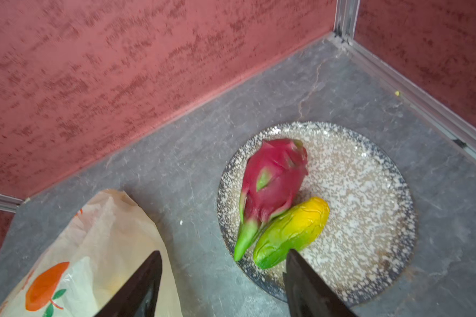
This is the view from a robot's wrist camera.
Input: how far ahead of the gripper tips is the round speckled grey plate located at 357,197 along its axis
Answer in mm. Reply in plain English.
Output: I'd say 156 millimeters.
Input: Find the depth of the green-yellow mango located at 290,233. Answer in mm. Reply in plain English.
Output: Its depth is about 242 millimeters.
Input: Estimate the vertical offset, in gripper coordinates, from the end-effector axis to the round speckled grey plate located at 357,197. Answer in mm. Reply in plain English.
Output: For the arm to point straight at the round speckled grey plate located at 357,197, its up/down shift in the gripper frame is 79 millimeters down.
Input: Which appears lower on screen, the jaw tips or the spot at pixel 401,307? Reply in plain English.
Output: The spot at pixel 401,307 is lower in the 2D image.
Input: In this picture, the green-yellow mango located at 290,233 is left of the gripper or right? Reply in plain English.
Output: Right, that's it.
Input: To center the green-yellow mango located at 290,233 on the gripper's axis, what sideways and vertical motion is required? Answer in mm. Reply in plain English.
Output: To center the green-yellow mango located at 290,233 on the tool axis, the gripper moves 91 millimeters right and 104 millimeters down.
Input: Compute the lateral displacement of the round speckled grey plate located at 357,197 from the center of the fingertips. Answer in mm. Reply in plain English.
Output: For the round speckled grey plate located at 357,197: 200 millimeters right.
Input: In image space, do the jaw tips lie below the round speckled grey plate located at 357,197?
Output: Yes.
